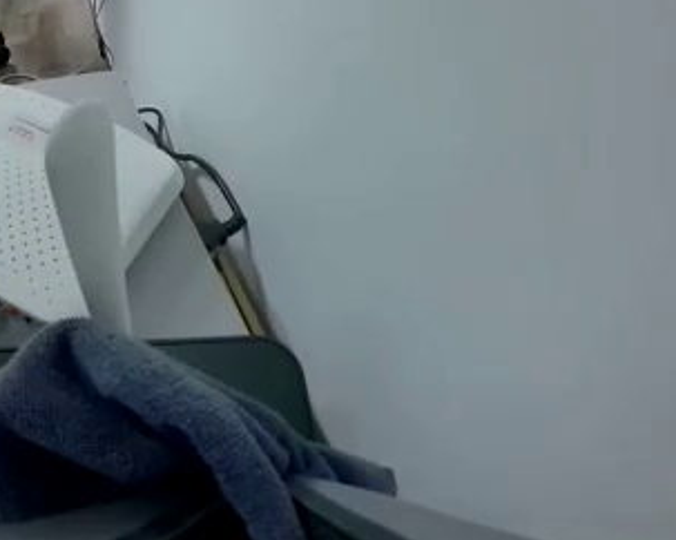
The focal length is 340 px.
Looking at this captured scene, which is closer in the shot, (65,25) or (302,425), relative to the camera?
(302,425)

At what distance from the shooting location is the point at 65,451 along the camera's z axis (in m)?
0.060

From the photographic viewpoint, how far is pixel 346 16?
5.15 inches

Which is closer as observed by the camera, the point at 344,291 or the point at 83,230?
the point at 83,230

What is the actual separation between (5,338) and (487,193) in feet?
0.659

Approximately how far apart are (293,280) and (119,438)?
0.506 feet

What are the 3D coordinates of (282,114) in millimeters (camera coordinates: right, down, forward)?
(-29, -90, 186)

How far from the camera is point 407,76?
12.0 centimetres

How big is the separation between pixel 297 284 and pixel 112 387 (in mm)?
149

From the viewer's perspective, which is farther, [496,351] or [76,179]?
[496,351]

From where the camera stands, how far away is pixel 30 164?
125 millimetres

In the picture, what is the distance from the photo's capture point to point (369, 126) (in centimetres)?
14.0

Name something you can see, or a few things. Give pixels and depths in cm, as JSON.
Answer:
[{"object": "blue-grey cloth", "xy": [130, 405], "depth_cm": 6.9}]

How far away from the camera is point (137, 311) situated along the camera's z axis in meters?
0.156

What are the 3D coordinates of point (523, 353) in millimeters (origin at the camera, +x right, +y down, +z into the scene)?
(63, 26, 108)

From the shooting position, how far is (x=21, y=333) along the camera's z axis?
108 mm

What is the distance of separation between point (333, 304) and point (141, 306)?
0.347 feet

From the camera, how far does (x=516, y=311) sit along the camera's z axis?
4.25 inches
